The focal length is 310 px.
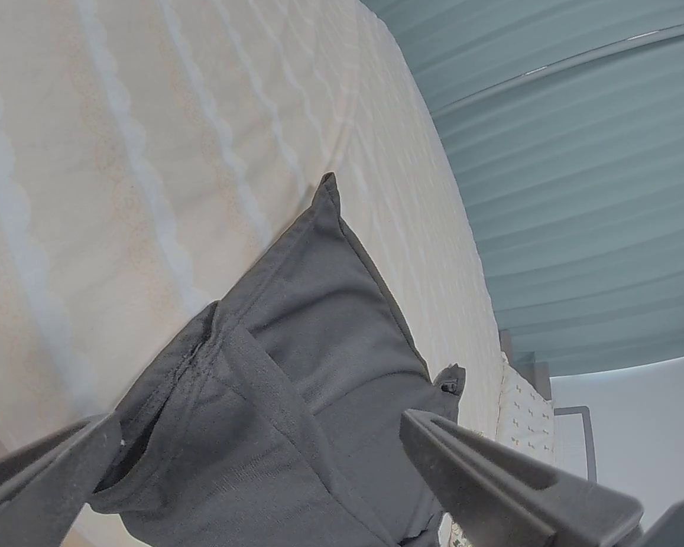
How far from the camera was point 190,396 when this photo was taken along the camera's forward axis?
14.0 centimetres

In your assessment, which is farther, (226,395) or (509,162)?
(509,162)

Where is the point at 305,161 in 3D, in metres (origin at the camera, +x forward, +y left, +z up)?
(0.300, 0.033, 0.113)

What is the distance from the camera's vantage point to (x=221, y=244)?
18.9cm

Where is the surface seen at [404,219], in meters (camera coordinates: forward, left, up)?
(0.527, -0.106, 0.090)

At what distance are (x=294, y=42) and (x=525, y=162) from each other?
1.454 meters

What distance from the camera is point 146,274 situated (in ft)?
0.463

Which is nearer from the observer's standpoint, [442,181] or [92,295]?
[92,295]

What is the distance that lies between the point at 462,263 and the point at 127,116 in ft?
3.102

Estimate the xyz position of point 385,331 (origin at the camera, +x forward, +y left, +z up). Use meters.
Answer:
(0.361, -0.052, -0.067)

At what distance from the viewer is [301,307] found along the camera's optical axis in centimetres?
23.9

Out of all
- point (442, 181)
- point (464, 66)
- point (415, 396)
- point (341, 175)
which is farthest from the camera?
point (464, 66)

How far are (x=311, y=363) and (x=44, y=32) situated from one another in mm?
296

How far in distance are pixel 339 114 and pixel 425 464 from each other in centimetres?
41.6

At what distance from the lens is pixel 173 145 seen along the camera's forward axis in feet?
0.553

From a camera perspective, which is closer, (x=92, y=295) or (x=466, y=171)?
(x=92, y=295)

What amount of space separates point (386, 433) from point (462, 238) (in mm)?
860

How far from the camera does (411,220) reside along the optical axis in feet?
1.852

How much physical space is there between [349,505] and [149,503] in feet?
0.624

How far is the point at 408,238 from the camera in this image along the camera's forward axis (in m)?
0.527

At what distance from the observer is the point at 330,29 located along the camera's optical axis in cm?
48.7

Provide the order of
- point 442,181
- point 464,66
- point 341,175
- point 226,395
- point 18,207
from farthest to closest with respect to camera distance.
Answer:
point 464,66, point 442,181, point 341,175, point 226,395, point 18,207

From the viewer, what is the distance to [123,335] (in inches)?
4.88
